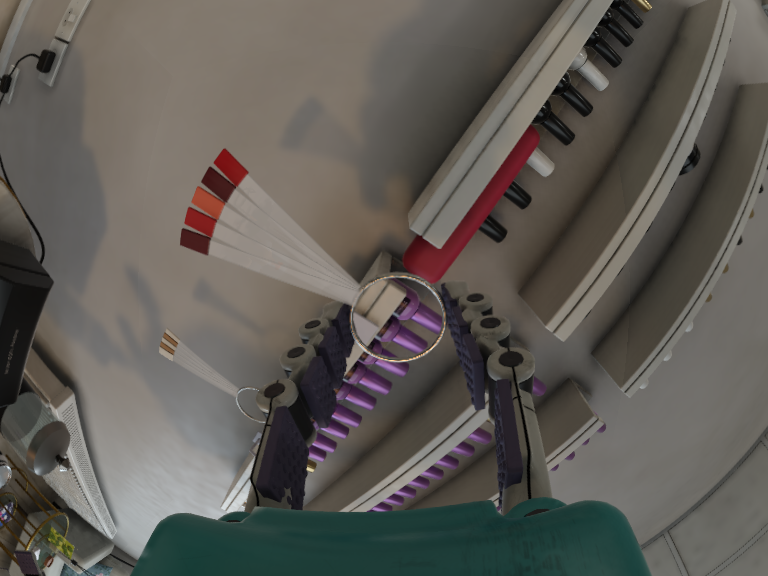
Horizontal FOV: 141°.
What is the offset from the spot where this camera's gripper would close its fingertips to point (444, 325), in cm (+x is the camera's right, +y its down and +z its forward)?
(2.4, 0.0, 0.7)

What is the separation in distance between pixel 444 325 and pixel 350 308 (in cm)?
4.8

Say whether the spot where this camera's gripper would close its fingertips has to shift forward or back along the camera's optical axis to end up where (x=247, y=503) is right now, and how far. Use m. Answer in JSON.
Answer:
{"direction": "back", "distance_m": 0.087}

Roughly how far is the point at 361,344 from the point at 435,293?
47 millimetres

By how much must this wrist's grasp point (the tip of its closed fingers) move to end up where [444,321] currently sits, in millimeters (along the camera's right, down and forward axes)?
(24, -2, 6)

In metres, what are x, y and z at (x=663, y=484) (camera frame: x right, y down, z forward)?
(0.811, 0.570, 0.514)

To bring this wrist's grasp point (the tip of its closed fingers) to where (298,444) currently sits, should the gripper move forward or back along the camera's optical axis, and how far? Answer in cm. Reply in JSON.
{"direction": "back", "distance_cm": 5.9}

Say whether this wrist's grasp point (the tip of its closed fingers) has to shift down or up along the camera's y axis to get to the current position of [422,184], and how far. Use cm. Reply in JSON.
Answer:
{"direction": "up", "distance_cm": 12.4}

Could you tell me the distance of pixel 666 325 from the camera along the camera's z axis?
0.860ft

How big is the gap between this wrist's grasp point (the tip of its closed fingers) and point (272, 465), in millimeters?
92

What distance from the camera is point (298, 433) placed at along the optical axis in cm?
9.0

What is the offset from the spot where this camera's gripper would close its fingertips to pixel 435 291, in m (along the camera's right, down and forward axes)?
(0.019, -0.017, 0.001)

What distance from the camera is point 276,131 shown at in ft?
0.954

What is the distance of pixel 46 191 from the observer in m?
0.316

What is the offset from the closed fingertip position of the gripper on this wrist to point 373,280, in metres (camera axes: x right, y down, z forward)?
(-0.011, -0.022, 0.001)

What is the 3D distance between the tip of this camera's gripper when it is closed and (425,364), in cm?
24.8

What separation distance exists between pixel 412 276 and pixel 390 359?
0.048 meters

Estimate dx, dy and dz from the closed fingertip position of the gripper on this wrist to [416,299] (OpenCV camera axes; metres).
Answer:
(0.023, -0.008, 0.135)

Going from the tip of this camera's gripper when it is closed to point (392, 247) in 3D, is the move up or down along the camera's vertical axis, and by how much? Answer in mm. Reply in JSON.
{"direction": "up", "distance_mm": 62}

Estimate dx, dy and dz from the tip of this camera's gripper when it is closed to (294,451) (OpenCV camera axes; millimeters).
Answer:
(-33, 31, -65)
